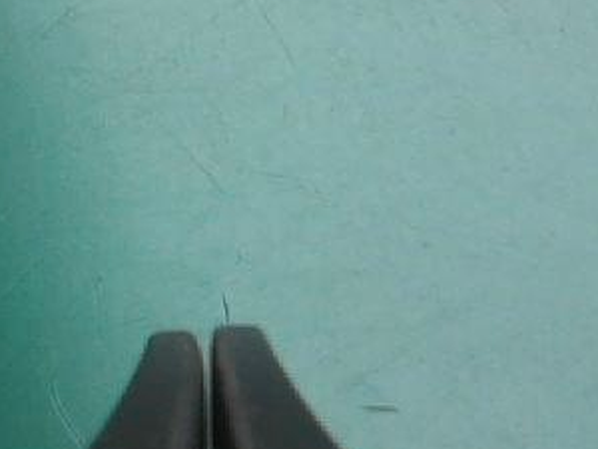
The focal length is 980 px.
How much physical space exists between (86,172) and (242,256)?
48 millimetres

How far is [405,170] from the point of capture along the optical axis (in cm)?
26.9

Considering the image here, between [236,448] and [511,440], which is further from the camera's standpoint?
[511,440]

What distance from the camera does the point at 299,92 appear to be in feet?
0.91

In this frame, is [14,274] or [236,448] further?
[14,274]

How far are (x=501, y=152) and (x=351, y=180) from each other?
42 millimetres

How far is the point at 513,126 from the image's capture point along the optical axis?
27.8cm

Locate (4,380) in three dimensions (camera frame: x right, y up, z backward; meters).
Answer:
(-0.071, -0.037, -0.235)

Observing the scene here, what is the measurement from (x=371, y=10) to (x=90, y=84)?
0.09 m

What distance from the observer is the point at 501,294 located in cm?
25.7

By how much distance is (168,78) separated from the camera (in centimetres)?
27.6

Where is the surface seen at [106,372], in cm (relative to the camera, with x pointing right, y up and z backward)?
(-4.7, -3.6, -23.9)

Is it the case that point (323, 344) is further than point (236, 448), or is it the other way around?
point (323, 344)

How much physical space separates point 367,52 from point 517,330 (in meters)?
0.09

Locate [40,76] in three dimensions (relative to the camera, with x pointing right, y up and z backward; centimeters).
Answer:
(-7.3, 4.2, -27.2)

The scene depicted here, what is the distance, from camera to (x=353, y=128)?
274mm

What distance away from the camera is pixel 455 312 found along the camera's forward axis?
25.4 centimetres

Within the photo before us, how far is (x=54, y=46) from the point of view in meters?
0.28

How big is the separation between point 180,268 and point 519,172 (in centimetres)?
9.5

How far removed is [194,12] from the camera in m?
0.29

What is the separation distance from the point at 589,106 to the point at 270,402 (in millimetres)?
209
